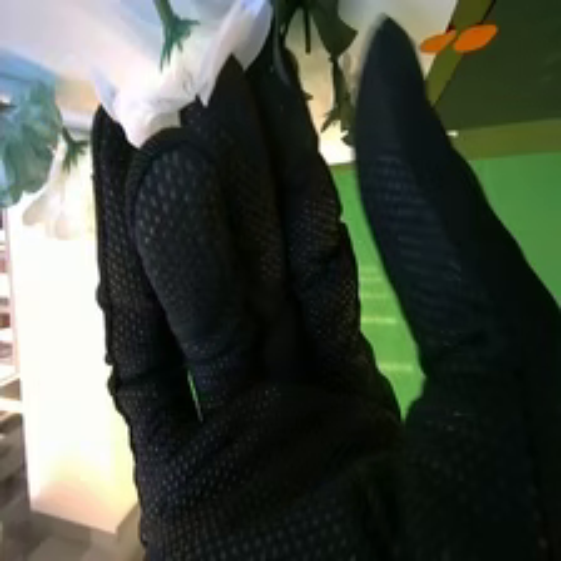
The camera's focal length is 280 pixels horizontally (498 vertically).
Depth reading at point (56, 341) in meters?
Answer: 2.46 m
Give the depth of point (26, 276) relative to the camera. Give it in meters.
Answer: 2.49 m
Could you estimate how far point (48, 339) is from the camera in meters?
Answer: 2.47 m
